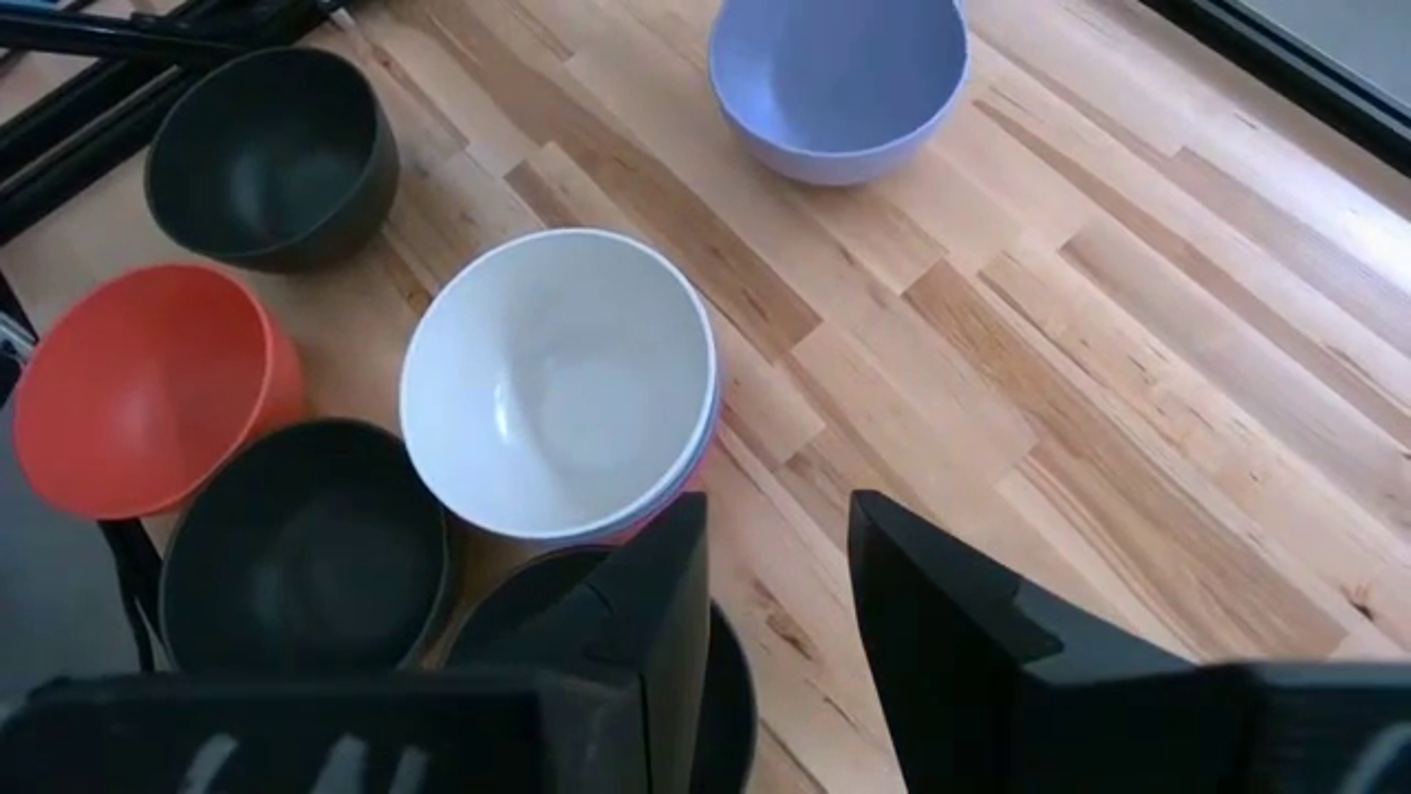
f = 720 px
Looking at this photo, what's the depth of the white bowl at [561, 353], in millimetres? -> approx. 418 mm
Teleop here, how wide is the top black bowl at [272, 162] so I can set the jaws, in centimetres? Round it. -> approx. 16 cm
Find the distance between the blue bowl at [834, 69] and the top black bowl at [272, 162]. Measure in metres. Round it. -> approx. 0.39 m
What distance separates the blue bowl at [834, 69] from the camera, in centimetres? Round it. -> approx. 47 cm
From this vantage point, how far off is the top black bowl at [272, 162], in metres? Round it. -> approx. 0.48 m
